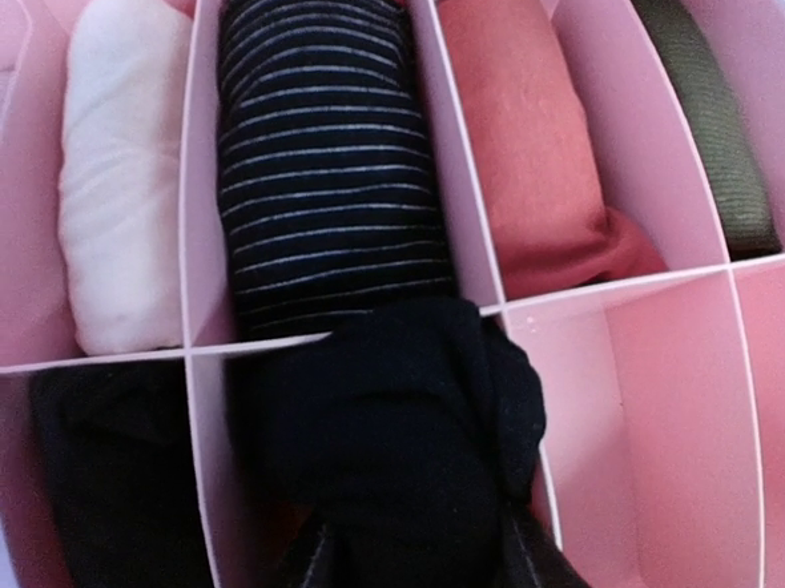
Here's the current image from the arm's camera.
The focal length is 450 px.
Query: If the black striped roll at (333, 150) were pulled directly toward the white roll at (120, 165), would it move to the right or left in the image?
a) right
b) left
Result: b
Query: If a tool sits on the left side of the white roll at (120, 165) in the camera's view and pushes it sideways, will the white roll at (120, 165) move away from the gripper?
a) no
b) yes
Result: a
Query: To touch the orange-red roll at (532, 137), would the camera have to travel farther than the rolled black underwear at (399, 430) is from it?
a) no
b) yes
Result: b
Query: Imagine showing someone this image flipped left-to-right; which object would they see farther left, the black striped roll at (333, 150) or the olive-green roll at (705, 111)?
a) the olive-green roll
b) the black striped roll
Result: a
